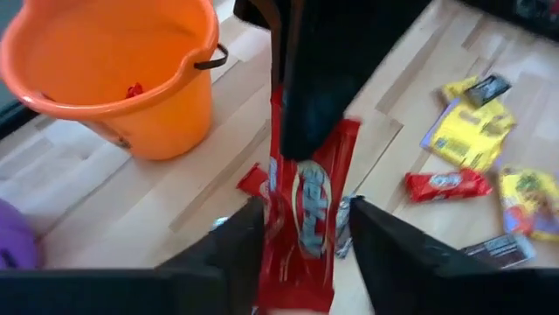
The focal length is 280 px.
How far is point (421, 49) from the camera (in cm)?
41.4
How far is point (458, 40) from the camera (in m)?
0.424
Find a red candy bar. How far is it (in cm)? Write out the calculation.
Pixel: (465, 184)
Edges: (407, 187), (487, 182)
Size in pixels = sqrt((487 - 407)^2 + (187 - 182)^2) = 80 px
Physical size: about 8.8 cm
Depth = focal length * physical size / size in pixels = 280 * 8.8 / 80 = 30.8 cm
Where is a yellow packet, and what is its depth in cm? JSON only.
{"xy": [528, 188], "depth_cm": 30.3}
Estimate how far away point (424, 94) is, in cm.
37.5
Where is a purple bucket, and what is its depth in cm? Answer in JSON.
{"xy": [18, 248], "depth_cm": 23.7}
